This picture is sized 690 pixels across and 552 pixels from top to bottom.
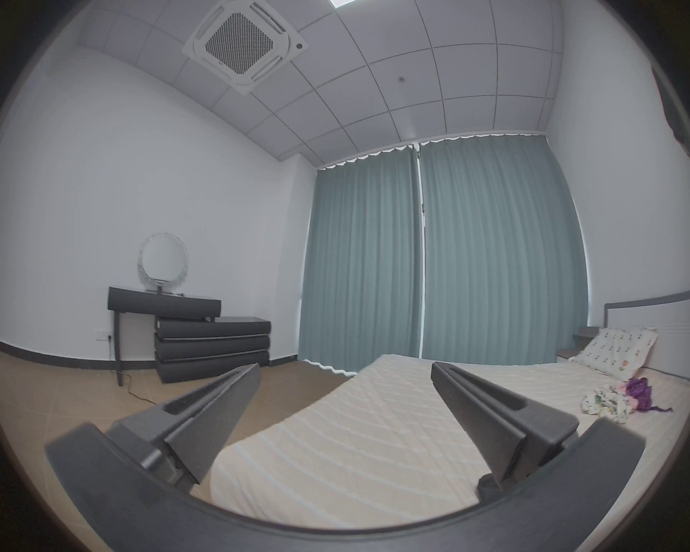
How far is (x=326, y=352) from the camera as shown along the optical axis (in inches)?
87.13

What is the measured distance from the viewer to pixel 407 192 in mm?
2025

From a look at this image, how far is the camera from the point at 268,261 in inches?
88.71

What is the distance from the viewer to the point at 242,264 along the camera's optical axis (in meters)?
2.121

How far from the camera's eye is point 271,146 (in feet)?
7.406

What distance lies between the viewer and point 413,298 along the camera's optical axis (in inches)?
71.91

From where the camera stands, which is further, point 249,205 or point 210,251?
point 249,205

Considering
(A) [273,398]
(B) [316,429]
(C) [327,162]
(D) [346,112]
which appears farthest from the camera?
(C) [327,162]

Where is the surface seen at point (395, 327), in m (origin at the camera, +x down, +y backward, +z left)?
(0.533, -1.868, -0.533)

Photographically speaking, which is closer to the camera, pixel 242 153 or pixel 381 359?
pixel 381 359

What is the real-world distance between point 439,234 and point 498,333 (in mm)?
1142

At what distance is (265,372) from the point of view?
5.866 ft

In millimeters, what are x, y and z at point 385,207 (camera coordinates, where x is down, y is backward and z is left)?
(-820, -2139, -490)

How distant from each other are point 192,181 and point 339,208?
5.930 feet

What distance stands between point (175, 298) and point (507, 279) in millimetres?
2951

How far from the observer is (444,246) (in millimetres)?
1757

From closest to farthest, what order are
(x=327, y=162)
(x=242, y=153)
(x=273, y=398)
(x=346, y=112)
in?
(x=273, y=398)
(x=346, y=112)
(x=242, y=153)
(x=327, y=162)

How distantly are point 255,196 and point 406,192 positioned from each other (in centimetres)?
193.8

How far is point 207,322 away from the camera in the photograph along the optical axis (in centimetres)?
146.2

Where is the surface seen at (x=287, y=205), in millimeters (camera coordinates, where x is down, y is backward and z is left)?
(-915, -2281, 738)

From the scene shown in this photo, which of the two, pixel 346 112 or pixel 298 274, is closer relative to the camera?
pixel 346 112

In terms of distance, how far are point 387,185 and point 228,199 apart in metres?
1.943

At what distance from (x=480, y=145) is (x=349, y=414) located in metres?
2.844
